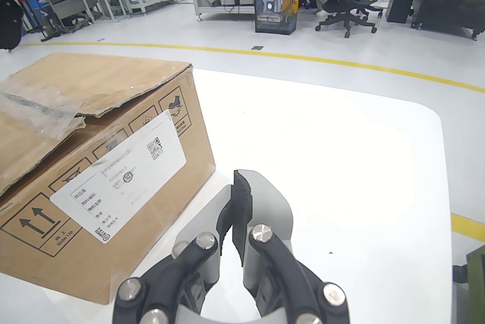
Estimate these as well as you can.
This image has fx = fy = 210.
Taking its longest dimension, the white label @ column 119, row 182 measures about 127 millimetres.
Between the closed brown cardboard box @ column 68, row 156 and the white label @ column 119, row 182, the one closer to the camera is the closed brown cardboard box.
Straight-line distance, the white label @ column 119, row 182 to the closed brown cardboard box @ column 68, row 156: 50 millimetres.
